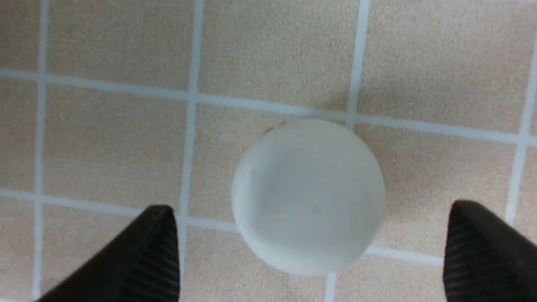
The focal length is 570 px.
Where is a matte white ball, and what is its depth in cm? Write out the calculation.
Position in the image: (310, 191)
Edge pixels: (254, 252), (363, 142)
Size in pixels = sqrt((363 - 254)**2 + (252 - 142)**2) = 155 px
Real size ~ 3.7 cm
Depth = focal length * real size / size in pixels = 570 * 3.7 / 155 = 13.6 cm
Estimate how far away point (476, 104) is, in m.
0.15
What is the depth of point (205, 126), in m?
0.17
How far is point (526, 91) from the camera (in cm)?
15.2
